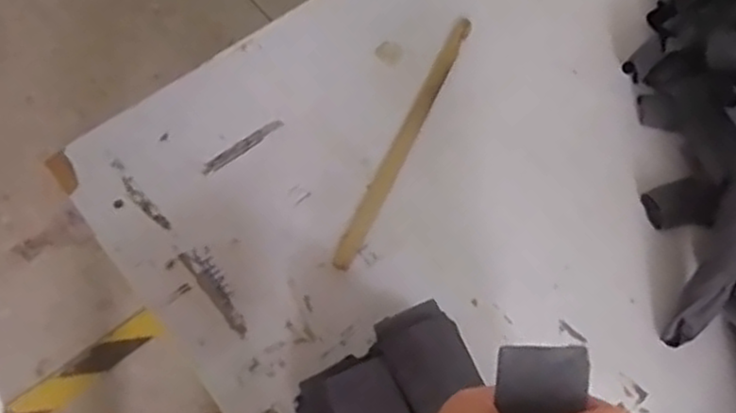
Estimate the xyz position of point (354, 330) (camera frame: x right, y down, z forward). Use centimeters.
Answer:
(-1.1, 9.6, 56.6)

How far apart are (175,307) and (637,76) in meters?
0.453

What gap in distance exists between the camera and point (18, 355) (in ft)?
4.190

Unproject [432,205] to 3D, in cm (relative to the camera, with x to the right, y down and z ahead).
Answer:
(5.3, -0.1, 60.6)

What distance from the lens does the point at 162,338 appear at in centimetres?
132.5

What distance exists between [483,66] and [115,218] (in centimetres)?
34.4

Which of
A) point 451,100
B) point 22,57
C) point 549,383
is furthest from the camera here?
point 22,57

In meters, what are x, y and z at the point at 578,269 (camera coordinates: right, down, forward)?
(0.170, 0.051, 0.592)

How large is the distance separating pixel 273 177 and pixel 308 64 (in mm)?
116

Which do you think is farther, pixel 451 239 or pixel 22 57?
pixel 22 57

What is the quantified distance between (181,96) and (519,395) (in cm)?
41.0

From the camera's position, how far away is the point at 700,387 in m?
0.566

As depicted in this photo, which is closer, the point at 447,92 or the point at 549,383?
the point at 549,383

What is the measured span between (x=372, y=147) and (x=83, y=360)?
2.993 feet

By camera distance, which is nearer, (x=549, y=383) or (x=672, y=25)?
(x=549, y=383)

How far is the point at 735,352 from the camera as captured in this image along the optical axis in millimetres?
574

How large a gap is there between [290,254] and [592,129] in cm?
28.7

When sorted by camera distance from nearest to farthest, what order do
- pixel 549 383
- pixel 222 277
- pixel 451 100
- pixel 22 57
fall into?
pixel 549 383 < pixel 222 277 < pixel 451 100 < pixel 22 57

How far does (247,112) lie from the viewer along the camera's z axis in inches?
24.95

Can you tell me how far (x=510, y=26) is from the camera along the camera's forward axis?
0.683 meters

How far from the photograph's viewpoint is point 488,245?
0.597 m

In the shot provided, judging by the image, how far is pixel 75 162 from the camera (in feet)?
1.977

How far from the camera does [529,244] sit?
598 millimetres
